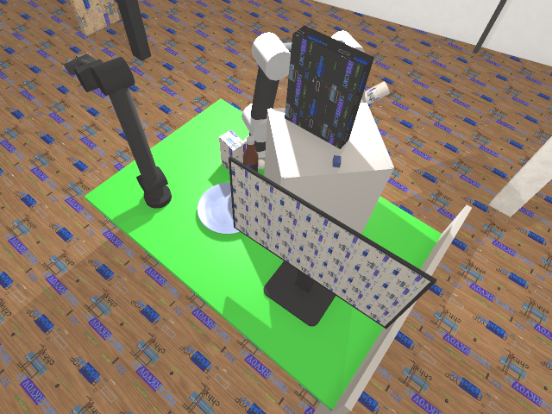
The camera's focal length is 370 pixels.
How much further from the camera does the box at (231, 147) appear to be than the monitor at (320, 254)?
A) 0.73 m
B) 0.42 m
C) 0.24 m
D) 0.14 m

B)

In terms of distance to the camera, which is greater: the surface at (134, 256) or the surface at (212, 192)?
A) the surface at (134, 256)
B) the surface at (212, 192)

A)

the surface at (383, 242) or the surface at (144, 141) nearer to camera
A) the surface at (383, 242)
B) the surface at (144, 141)

B)

Depth reading at the surface at (335, 120)?
A) 0.72 m
B) 0.33 m
C) 0.49 m
D) 1.07 m

D)

Who's farther from the camera here, the surface at (329, 300) or the surface at (64, 133)?
A) the surface at (329, 300)
B) the surface at (64, 133)

B)

